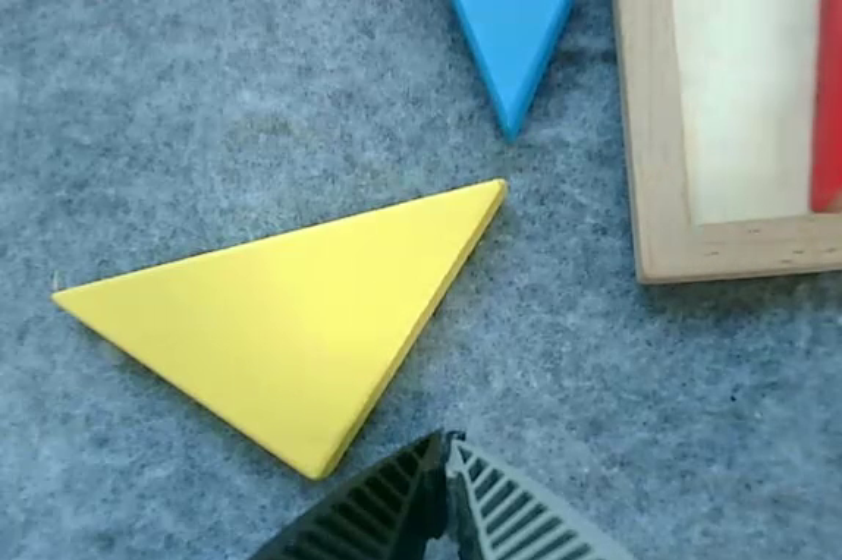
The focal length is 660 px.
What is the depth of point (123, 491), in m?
0.135
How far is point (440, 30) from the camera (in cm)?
13.4
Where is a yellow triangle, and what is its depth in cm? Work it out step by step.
Location: (295, 330)
Endpoints: (277, 234), (336, 463)
Size in pixels = sqrt((336 - 277)^2 + (463 - 234)^2) = 236 px
Actual size: about 4.5 cm
Depth = focal length * actual size / size in pixels = 660 * 4.5 / 236 = 12.6 cm
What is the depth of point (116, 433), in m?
0.136
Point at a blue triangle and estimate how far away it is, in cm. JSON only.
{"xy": [512, 35], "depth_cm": 12.3}
